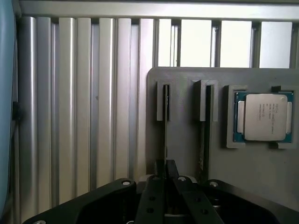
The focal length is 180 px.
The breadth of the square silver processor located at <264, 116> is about 3.7 centimeters.
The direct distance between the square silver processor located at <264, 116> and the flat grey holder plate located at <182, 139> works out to 7.5 centimeters.
